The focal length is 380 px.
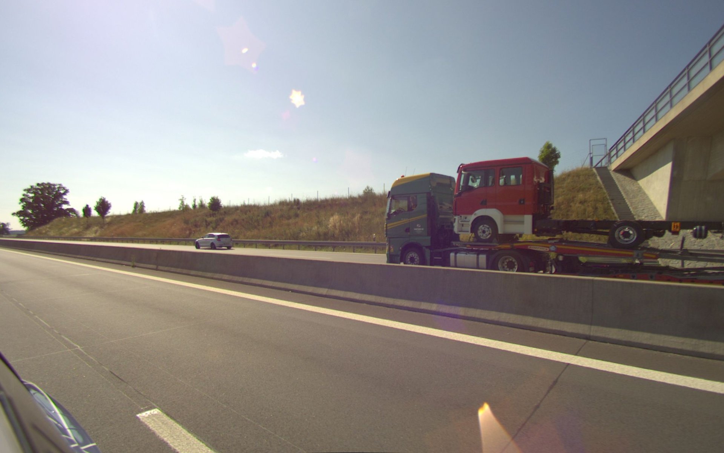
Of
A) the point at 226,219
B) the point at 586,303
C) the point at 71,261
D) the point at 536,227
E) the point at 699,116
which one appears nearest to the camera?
the point at 586,303

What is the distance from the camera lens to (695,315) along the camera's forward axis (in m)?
4.40

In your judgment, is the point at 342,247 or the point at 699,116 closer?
the point at 699,116

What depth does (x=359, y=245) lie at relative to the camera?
26.5 metres

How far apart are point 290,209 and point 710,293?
43439mm

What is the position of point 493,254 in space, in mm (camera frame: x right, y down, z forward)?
(4553, 930, 12450)

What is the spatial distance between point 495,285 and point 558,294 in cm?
89

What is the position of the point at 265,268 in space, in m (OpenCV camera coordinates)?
(-2.39, 1.12, 9.93)

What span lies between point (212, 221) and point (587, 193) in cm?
5192

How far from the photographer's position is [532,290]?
18.4 feet

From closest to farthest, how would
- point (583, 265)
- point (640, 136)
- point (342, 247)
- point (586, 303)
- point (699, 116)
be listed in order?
1. point (586, 303)
2. point (583, 265)
3. point (699, 116)
4. point (640, 136)
5. point (342, 247)

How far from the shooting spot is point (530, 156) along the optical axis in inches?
462

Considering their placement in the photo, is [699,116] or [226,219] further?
[226,219]

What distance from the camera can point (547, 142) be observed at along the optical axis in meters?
35.0

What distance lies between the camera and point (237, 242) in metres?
31.4

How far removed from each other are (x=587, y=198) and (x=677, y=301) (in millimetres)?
6905

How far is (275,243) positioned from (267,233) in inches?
345

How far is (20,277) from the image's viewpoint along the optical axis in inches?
498

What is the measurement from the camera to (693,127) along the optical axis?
1809cm

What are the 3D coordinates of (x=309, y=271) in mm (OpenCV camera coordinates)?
(-1111, 1059, 8850)

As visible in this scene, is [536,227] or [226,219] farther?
[226,219]

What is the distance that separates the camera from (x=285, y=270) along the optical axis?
9399 millimetres

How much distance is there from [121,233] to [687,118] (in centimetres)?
7672
